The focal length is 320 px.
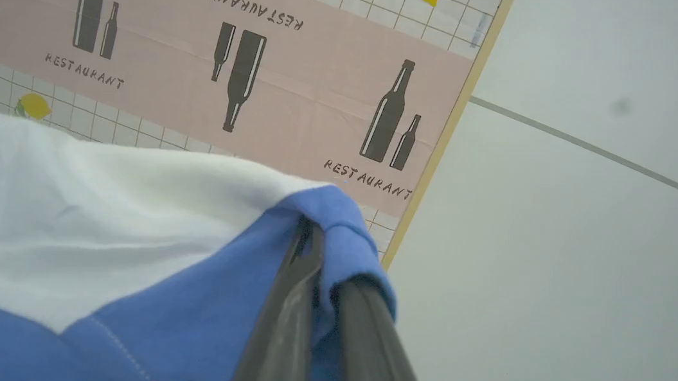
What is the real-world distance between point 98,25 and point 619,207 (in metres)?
1.20

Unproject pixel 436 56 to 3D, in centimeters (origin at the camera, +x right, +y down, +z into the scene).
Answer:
(16.6, -23.0, 55.3)

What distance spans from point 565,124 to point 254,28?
0.71 meters

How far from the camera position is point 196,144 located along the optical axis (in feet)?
1.96

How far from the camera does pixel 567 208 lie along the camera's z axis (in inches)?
31.44

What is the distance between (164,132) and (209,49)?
18.3 cm

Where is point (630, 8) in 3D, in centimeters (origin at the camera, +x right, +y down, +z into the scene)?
(63.3, -39.7, 69.9)

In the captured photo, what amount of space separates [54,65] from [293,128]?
0.49m

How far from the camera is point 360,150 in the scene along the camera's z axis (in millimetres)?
595

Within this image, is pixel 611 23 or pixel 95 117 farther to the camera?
pixel 611 23

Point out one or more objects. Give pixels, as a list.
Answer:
- blue band (172, 329)

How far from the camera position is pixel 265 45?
55.3 cm

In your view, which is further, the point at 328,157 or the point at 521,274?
the point at 521,274

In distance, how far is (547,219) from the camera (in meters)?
0.81

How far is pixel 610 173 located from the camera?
77.8 centimetres

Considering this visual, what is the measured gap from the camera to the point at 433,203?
2.632ft

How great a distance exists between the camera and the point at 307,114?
58.1cm
